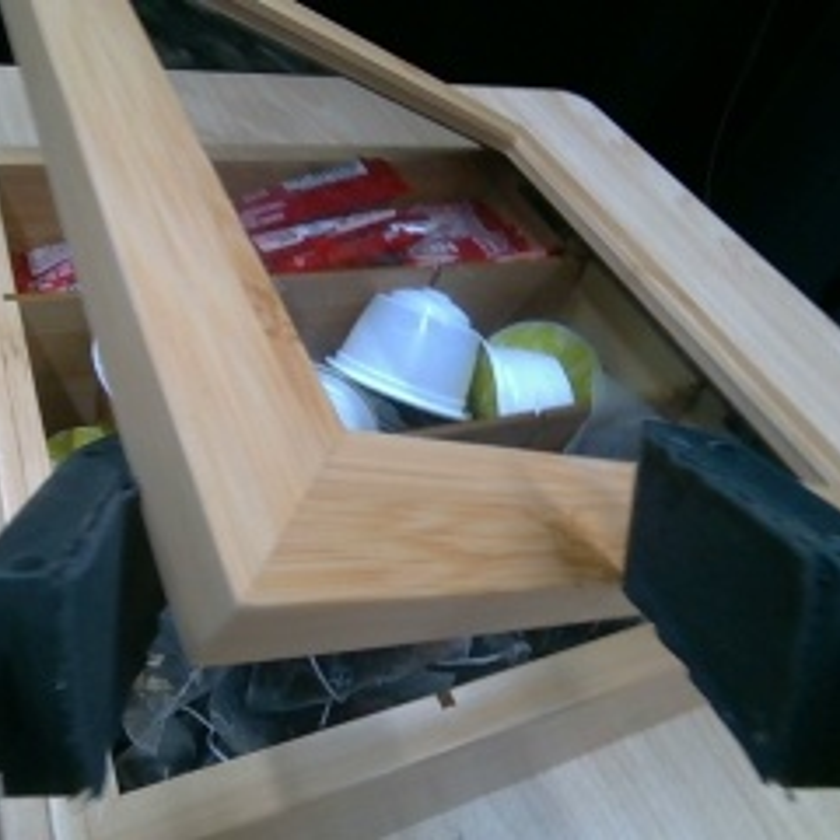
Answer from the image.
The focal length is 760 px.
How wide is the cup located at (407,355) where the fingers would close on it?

40 millimetres

